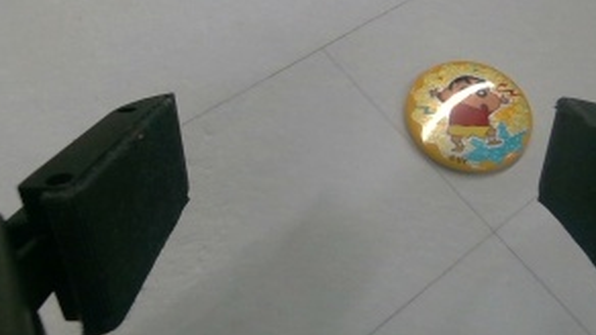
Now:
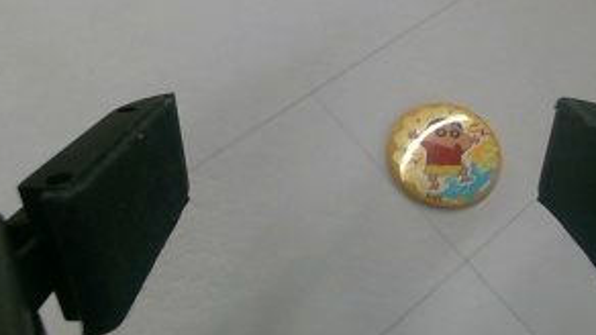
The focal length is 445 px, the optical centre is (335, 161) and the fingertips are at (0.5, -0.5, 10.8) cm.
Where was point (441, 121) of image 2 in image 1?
[466, 80]
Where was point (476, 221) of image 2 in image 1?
[505, 188]
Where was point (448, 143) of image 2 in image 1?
[474, 102]
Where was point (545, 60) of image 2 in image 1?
[577, 23]
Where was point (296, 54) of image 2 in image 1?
[306, 7]
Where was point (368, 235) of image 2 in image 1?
[383, 200]
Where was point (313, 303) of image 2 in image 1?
[320, 273]
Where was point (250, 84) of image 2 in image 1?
[253, 37]
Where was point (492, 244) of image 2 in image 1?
[523, 213]
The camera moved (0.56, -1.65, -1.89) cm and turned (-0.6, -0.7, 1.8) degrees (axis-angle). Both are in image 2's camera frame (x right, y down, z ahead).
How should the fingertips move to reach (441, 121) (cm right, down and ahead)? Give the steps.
Same point in image 1: (466, 80)
Lens distortion: small
Without the rotation = (466, 80) rotated by (0.6, 0.7, -1.8) degrees = (469, 71)
Parallax in y = 71 - 121 = -50 px
Pixels from centre = 71 - 161 = -90 px
Depth = (focal length * move down - pixels from centre * move ahead) / parallax = (445 * (-1.65) - (-90) * (-1.89)) / (-50) = (-734.25 - 170.1) / (-50) = -904.35 / (-50) = 18.1 cm
Right of the camera = (x - centre x) * depth / focal length = (441 - 335) * 18.1 / 445 = 4.3 cm
Down from the camera = (y - centre y) * depth / focal length = (121 - 161) * 18.1 / 445 = -1.6 cm
Offset = (right, down, depth) - fingertips = (4.3, -1.6, 18.1) - (0.5, -0.5, 10.8) = (3.8, -1.1, 7.3) cm
Between the fingers? no
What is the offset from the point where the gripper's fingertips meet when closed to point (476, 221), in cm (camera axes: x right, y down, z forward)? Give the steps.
Same point in image 1: (505, 188)
Lens distortion: small
Without the rotation = (505, 188) rotated by (0.6, 0.7, -1.8) degrees = (512, 178)
Parallax in y = 178 - 221 = -43 px
Pixels from centre = 178 - 161 = 17 px
Depth = (focal length * move down - pixels from centre * move ahead) / parallax = (445 * (-1.65) - 17 * (-1.89)) / (-43) = (-734.25 - (-32.13)) / (-43) = -702.12 / (-43) = 16.3 cm
Right of the camera = (x - centre x) * depth / focal length = (476 - 335) * 16.3 / 445 = 5.2 cm
Down from the camera = (y - centre y) * depth / focal length = (221 - 161) * 16.3 / 445 = 2.2 cm
Offset = (right, down, depth) - fingertips = (5.2, 2.2, 16.3) - (0.5, -0.5, 10.8) = (4.7, 2.7, 5.5) cm
Between the fingers? no
